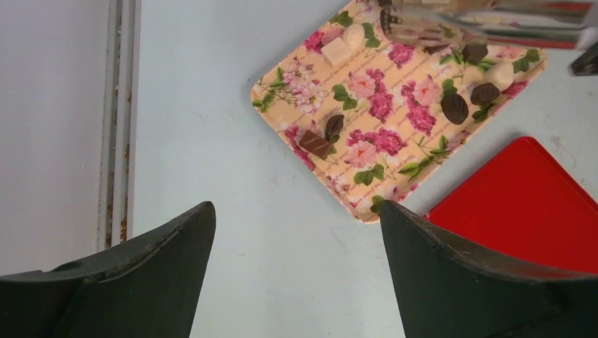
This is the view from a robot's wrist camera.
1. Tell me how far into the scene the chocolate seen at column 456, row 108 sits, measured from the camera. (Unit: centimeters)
Approximately 34.4cm
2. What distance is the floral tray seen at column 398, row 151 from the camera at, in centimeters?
Approximately 35.5cm
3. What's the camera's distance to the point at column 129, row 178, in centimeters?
Approximately 37.7cm
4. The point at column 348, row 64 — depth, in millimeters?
Approximately 373mm
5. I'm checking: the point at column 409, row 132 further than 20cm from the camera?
Yes
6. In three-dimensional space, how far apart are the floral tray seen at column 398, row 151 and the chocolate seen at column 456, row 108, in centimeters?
Approximately 8.0cm
